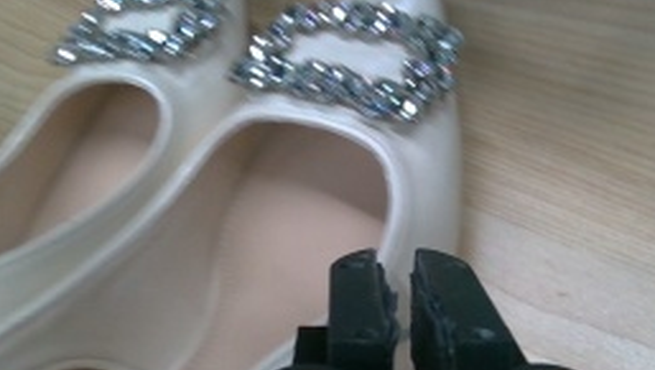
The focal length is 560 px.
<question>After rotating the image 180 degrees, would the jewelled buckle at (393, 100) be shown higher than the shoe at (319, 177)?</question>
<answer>no</answer>
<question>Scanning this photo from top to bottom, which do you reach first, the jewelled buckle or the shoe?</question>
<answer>the jewelled buckle</answer>
